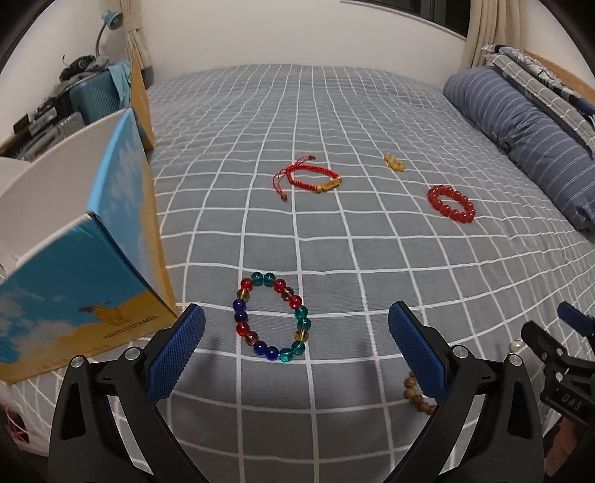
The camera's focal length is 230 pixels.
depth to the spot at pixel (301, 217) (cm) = 22.6
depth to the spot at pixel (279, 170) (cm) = 28.7
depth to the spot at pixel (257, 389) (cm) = 12.6
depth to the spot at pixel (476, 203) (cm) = 26.2
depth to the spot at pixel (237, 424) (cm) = 10.7
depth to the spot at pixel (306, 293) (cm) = 17.6
